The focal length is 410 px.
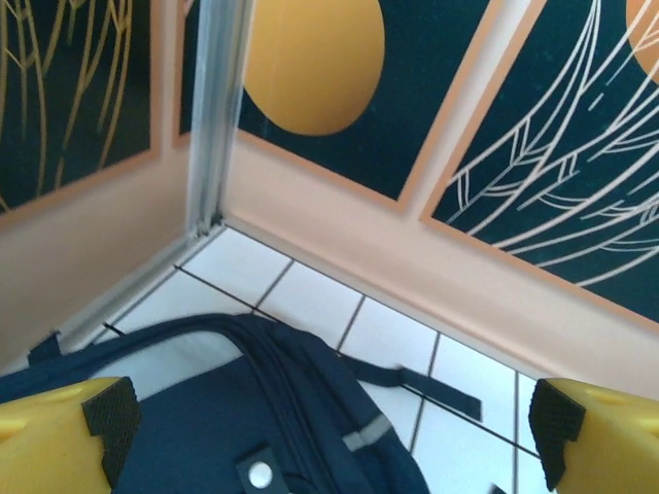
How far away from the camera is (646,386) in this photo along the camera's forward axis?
463 mm

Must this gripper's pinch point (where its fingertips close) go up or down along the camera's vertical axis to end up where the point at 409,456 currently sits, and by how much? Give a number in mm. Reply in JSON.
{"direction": "down", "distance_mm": 116}

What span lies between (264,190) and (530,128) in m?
0.312

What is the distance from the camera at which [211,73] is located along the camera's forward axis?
1.404 ft

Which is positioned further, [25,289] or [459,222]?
[459,222]

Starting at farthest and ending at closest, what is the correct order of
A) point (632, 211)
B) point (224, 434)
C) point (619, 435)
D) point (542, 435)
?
1. point (632, 211)
2. point (224, 434)
3. point (542, 435)
4. point (619, 435)

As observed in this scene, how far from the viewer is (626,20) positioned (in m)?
0.315

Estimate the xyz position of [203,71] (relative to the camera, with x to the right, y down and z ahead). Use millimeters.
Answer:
(-130, -186, 424)

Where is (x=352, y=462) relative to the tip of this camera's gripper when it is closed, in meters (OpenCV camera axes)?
(0.016, 0.114, 0.187)

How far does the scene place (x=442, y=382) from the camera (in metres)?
0.435

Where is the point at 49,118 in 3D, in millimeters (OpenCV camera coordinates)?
(-210, -99, 305)

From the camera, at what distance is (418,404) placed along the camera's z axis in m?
0.406

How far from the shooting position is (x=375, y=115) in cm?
42.6

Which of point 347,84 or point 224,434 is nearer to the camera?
point 224,434

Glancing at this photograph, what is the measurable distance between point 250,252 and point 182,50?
232mm

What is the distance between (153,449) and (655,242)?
46.6cm

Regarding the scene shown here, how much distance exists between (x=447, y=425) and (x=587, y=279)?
216mm

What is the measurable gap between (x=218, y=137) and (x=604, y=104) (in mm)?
391

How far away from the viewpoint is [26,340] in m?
0.343

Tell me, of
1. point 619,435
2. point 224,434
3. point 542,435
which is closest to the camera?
point 619,435

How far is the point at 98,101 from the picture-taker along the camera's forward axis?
1.109 feet

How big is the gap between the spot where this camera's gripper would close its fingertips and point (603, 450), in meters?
0.053

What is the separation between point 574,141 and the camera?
370mm

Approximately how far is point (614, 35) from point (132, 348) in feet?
1.447

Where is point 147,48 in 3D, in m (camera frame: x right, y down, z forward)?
(-0.160, -0.179, 0.359)

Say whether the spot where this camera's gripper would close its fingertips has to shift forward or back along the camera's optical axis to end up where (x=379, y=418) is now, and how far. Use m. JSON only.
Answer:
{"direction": "forward", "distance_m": 0.207}

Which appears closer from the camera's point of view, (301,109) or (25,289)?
(25,289)
